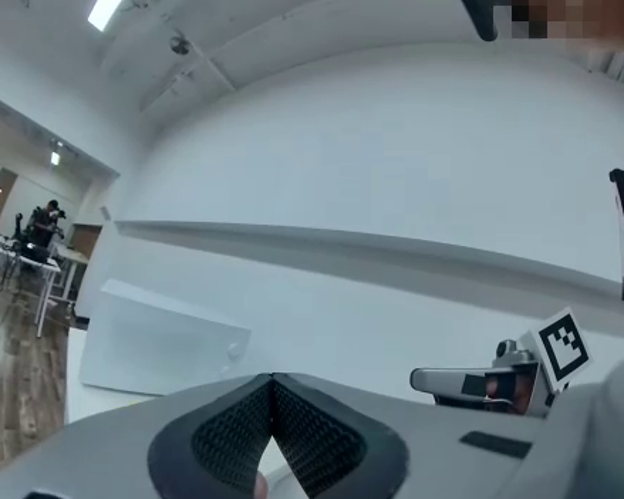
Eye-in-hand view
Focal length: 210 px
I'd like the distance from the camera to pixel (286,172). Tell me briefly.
Roughly 107 cm.
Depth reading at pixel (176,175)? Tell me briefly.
Estimated at 152 cm.
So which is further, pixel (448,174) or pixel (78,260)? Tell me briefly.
Farther: pixel (78,260)
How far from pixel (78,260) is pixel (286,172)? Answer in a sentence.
They're about 304 cm apart.
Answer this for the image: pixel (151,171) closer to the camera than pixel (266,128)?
No
